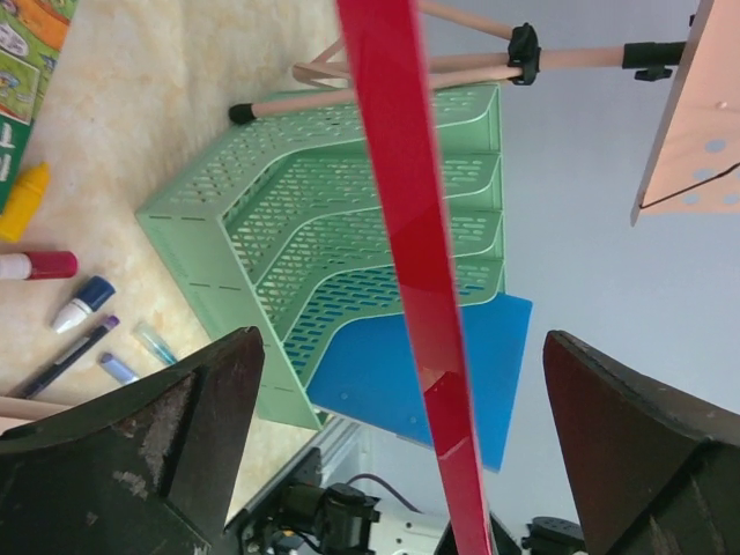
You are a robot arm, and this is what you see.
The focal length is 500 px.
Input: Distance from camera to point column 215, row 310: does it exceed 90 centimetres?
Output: No.
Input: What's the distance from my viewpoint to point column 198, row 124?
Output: Approximately 51.0 centimetres.
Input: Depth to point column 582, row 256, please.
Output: Approximately 79.1 centimetres.
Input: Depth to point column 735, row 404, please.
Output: Approximately 75.3 centimetres.
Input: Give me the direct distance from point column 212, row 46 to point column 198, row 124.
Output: Approximately 8.4 centimetres.
